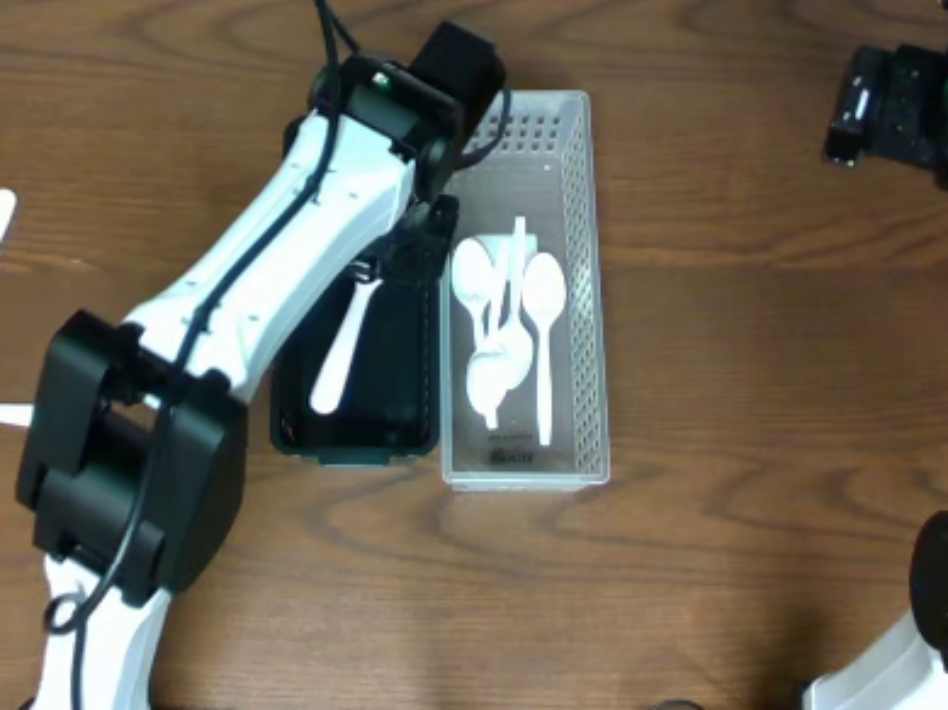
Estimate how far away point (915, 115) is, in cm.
62.2
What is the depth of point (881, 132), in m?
0.62
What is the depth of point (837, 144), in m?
0.65
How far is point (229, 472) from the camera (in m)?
0.51
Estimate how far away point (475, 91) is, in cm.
69.0
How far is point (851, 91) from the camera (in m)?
0.65
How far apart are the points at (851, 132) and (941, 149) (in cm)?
5.5
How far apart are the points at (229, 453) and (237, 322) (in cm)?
6.0
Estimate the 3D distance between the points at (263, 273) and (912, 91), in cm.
38.4
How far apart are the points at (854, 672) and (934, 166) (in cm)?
29.1
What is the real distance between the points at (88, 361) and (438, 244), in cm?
34.6
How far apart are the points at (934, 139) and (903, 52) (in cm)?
5.6
